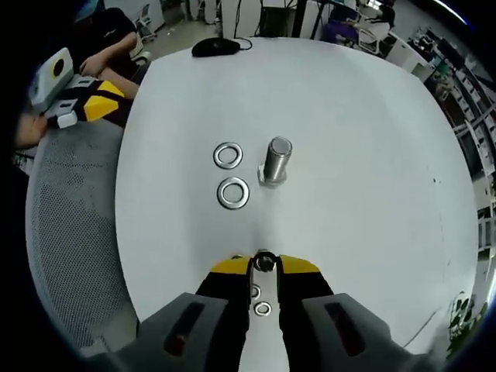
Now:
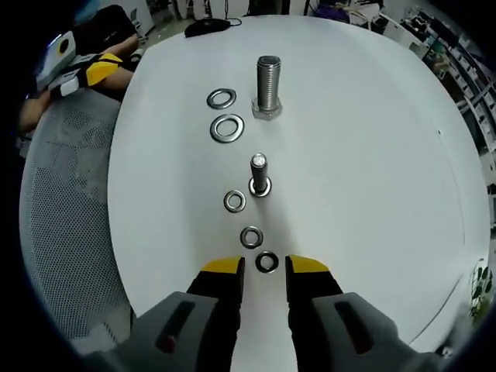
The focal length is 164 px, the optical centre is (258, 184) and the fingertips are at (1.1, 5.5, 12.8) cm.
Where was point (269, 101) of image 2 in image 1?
[275, 175]
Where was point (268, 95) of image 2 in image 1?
[276, 172]
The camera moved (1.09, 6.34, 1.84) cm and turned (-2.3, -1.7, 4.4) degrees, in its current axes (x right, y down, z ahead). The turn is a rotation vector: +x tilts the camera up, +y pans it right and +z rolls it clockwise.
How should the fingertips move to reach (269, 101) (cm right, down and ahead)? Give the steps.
Match in image 1: (275, 175)
Lens distortion: too large to triangulate
Depth by eye: about 14.4 cm
Right of the camera: about 1.0 cm
Down from the camera: about -8.0 cm
From the fingertips = (right, down, depth) - fingertips = (1.0, -8.0, 14.4) - (1.1, 5.5, 12.8) = (-0.1, -13.5, 1.6) cm
Between the fingers? no
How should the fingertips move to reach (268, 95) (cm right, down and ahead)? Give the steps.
Match in image 1: (276, 172)
Lens distortion: too large to triangulate
Depth by eye: about 13.6 cm
Right of the camera: about 0.9 cm
Down from the camera: about -8.2 cm
From the fingertips = (right, down, depth) - fingertips = (0.9, -8.2, 13.6) - (1.1, 5.5, 12.8) = (-0.2, -13.7, 0.8) cm
Between the fingers? no
